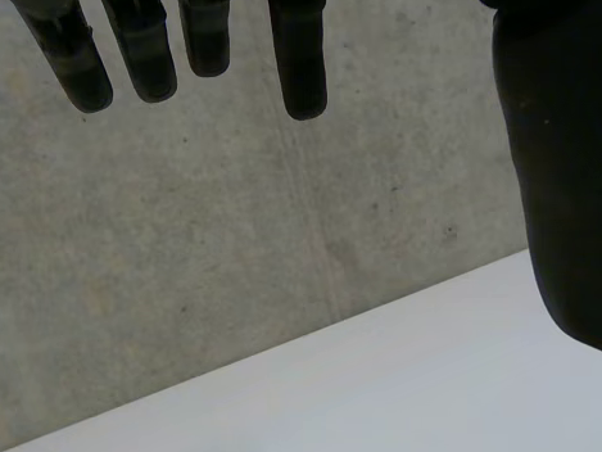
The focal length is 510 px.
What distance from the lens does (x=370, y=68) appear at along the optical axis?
71.0 centimetres

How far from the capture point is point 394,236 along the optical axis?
2.500 ft

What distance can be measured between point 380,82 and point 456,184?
0.197 meters

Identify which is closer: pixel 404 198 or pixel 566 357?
pixel 566 357

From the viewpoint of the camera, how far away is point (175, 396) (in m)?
0.668

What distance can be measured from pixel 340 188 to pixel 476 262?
0.267 meters

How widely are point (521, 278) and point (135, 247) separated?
21.45 inches

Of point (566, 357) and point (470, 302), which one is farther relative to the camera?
point (470, 302)

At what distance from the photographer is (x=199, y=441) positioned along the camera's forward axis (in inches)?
21.61

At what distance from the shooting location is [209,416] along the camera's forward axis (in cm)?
59.3

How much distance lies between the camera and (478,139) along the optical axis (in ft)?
2.542

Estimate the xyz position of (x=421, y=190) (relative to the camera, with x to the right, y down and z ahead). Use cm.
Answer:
(18.2, -5.3, 76.2)

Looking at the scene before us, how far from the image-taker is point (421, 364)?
0.577m

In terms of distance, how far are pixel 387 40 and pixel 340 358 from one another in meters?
0.442

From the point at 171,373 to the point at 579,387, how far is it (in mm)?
503

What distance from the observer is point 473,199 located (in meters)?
0.789

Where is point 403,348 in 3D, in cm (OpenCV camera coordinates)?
(12.8, 15.3, 62.4)

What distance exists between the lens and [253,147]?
2.238 feet

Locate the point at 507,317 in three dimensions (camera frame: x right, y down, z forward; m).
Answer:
(0.261, 0.116, 0.631)

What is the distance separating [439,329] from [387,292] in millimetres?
138
